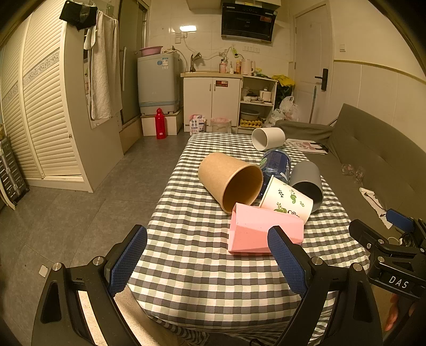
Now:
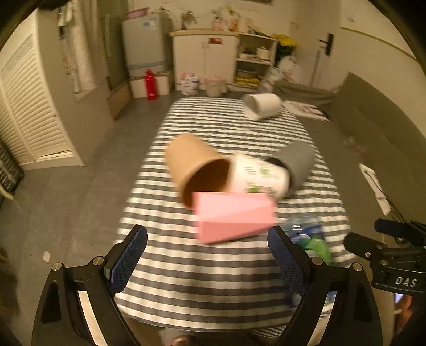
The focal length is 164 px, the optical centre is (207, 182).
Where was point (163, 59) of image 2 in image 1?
[174, 99]
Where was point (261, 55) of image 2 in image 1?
[263, 96]
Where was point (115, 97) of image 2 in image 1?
[127, 132]
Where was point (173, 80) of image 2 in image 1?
[181, 121]
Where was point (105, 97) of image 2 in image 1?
[118, 129]
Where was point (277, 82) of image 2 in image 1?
[279, 122]
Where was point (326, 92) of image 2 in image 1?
[323, 127]
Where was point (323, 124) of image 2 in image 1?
[323, 156]
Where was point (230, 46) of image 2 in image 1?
[235, 89]
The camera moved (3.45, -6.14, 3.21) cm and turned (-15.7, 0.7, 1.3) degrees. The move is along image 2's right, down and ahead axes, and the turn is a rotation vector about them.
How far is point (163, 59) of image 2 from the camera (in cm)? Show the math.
Match in image 1: (174, 99)
Lens distortion: too large to triangulate
Depth by eye ≈ 141.2 cm
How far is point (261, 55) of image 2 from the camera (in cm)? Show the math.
Match in image 1: (263, 96)
Lens distortion: too large to triangulate
Depth by eye ≈ 151.7 cm
